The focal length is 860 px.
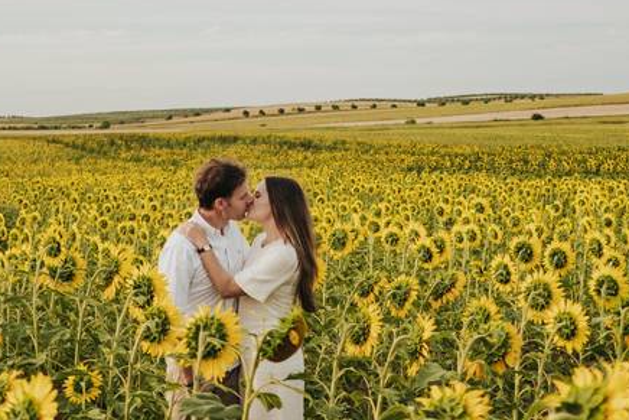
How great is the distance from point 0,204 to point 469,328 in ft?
65.0

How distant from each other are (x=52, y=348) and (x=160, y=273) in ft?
9.08

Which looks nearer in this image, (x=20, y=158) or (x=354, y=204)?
(x=354, y=204)

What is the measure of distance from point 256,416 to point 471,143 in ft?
149

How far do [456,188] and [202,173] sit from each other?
1525 centimetres

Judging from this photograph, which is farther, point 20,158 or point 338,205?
point 20,158

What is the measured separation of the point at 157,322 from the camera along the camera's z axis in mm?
4518

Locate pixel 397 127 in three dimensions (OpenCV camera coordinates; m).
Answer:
(7.52, -7.46, 77.09)

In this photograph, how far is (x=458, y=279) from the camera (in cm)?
766

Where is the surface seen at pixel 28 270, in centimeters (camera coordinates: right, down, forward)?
(-289, 60, 892)

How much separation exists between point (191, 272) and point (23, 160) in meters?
49.6

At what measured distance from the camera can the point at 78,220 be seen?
49.9ft

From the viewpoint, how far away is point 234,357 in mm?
4095

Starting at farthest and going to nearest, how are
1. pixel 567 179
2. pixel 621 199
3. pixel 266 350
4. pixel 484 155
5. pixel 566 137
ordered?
pixel 566 137, pixel 484 155, pixel 567 179, pixel 621 199, pixel 266 350

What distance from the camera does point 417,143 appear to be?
50283mm

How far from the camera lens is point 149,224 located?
40.2ft

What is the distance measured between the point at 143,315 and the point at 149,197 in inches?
566

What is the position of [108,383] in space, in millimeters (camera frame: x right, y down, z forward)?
(-1511, 1262, 6573)

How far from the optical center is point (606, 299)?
20.2ft

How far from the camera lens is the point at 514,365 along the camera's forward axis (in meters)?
4.93

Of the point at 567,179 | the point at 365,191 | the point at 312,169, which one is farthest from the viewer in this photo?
the point at 312,169

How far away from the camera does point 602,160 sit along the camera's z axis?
34655 mm

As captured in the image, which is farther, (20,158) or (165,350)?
(20,158)
